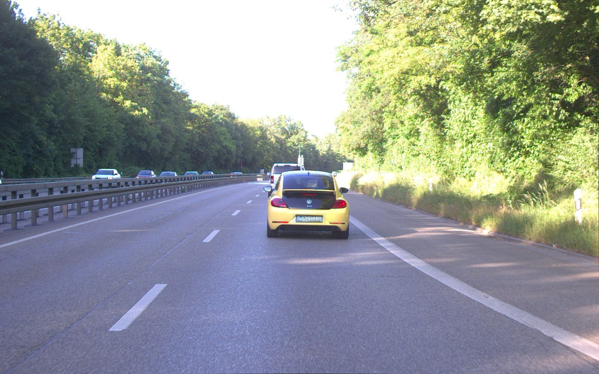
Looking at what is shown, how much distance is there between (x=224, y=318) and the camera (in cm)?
1073

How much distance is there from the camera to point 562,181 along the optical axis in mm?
35022

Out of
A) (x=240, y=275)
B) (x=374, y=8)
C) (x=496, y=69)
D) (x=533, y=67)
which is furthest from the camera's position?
(x=496, y=69)

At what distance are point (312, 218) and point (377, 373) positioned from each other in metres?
13.6

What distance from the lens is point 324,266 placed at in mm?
16527

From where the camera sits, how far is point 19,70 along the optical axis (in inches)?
3104

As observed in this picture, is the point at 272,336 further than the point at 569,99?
No

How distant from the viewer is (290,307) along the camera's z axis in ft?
38.6

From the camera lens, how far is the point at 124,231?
925 inches

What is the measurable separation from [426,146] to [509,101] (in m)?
25.7

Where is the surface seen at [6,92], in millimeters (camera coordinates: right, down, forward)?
(-21097, -6567, 77364)

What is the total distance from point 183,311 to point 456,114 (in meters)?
41.4

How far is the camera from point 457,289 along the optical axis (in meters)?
13.7

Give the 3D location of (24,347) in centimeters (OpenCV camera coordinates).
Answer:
(-226, 135, 886)

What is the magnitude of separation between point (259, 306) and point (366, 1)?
20631mm

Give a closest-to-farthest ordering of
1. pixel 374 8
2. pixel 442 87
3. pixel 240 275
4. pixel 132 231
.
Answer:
pixel 240 275 < pixel 132 231 < pixel 374 8 < pixel 442 87

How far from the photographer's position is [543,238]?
23145 millimetres

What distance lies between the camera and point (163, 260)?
17066mm

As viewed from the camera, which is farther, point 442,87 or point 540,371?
point 442,87

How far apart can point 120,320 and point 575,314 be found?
4.81 meters

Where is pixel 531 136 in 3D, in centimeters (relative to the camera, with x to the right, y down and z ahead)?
(838, -167, 3822)

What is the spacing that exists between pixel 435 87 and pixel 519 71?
20190 millimetres

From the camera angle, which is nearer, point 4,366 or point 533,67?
point 4,366
